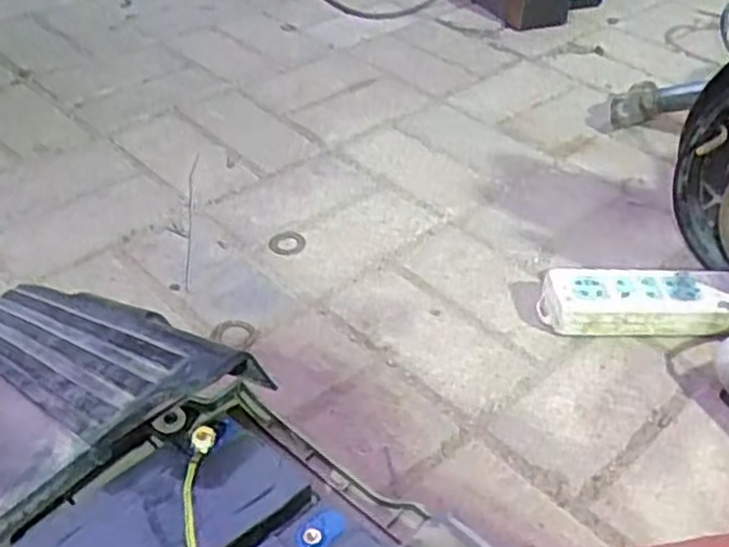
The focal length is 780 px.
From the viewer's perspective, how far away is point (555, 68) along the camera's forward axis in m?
1.21

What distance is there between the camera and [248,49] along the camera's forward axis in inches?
44.97

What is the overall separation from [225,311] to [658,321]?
1.324 ft

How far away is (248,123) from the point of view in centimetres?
99.4

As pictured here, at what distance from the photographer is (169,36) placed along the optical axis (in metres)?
1.18

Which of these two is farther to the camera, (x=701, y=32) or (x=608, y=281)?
(x=701, y=32)

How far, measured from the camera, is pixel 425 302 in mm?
756

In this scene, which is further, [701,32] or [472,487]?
[701,32]

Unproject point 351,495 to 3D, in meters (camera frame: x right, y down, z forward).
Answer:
(-0.007, 0.115, 0.403)

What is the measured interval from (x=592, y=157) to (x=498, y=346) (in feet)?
1.31

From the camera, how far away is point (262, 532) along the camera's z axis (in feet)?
1.20

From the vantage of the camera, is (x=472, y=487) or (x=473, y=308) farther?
(x=473, y=308)

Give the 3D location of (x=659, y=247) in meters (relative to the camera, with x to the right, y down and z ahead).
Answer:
(0.321, -0.029, 0.847)

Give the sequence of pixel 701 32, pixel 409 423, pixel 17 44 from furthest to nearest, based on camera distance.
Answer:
pixel 701 32 > pixel 17 44 > pixel 409 423

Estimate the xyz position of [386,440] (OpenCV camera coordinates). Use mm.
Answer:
(18, 134, 624)

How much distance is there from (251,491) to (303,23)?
998 millimetres

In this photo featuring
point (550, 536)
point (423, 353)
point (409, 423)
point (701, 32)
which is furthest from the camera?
point (701, 32)

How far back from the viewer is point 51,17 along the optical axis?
1.19m

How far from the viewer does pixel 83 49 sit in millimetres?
1146

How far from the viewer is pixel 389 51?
1.22 metres

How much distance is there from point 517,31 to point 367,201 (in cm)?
60.1

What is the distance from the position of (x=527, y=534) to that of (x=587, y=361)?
201 mm

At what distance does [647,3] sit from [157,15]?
3.102ft
